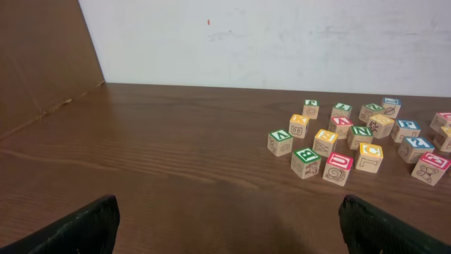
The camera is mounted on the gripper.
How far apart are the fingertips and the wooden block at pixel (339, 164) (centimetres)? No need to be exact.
27 centimeters
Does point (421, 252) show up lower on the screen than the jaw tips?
yes
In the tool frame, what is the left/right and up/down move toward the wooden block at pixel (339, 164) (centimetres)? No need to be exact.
15 centimeters to the right and 11 centimeters down
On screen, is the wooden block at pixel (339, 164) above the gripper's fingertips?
yes
